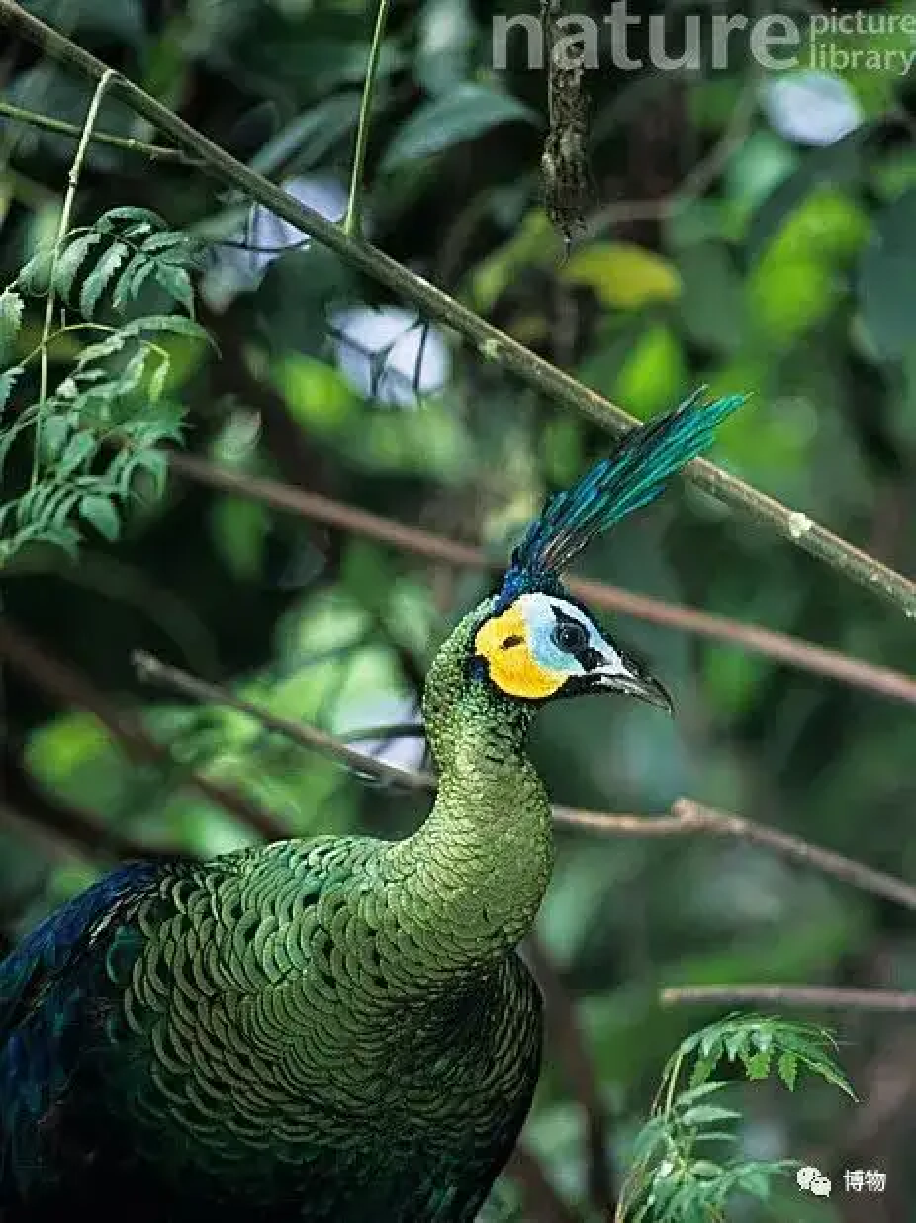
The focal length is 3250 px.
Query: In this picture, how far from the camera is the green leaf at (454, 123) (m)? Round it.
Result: around 2.44 m
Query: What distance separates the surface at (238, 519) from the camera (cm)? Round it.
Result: around 340 cm
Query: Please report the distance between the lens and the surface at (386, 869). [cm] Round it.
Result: around 206 cm
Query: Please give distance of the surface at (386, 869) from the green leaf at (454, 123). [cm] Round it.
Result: around 65 cm
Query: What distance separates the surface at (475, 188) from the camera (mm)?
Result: around 2985 mm
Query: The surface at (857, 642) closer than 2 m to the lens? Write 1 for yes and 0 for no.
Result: 0
